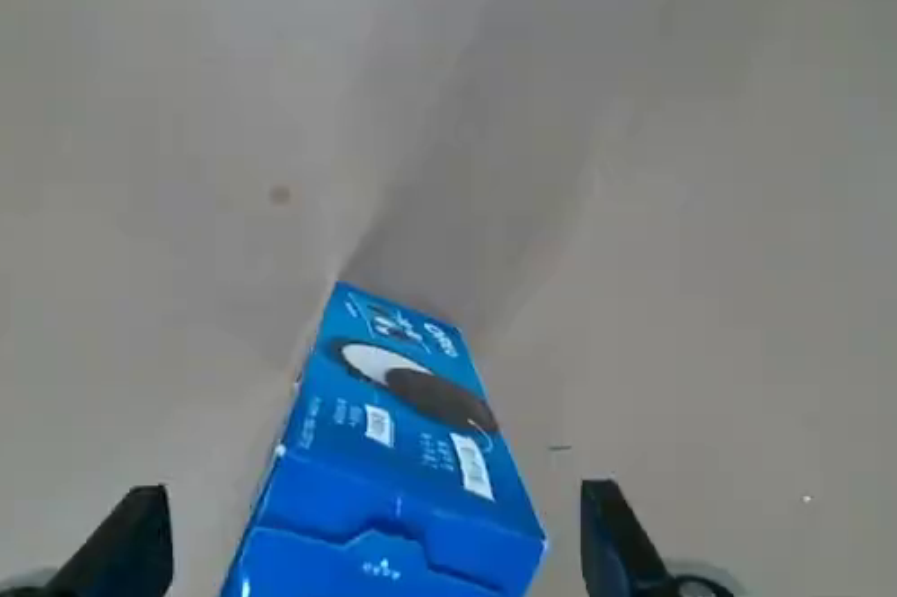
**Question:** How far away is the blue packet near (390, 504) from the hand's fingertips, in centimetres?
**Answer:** 1.5 cm

